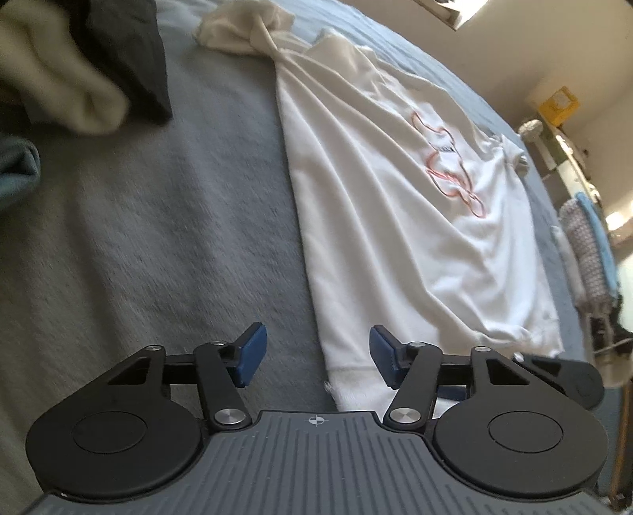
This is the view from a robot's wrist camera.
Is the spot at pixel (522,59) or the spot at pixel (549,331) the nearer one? spot at pixel (549,331)
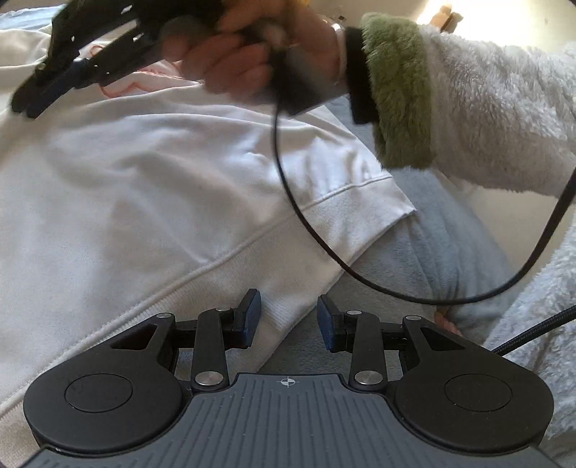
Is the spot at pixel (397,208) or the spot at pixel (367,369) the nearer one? spot at pixel (367,369)
